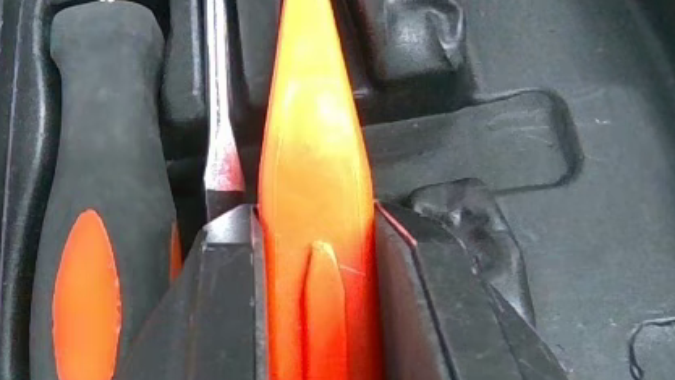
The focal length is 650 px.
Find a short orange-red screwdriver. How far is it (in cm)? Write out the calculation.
Location: (314, 128)
Opposite edges: (266, 257), (375, 252)
Size in the image = √((375 − 266)² + (257 − 252)²) = 109 px
True size ≈ 1.5 cm
Distance = focal length × true size / size in the image = 650 × 1.5 / 109 = 8.9 cm
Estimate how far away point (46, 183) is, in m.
0.113
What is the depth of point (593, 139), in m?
0.113
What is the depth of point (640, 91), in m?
0.114
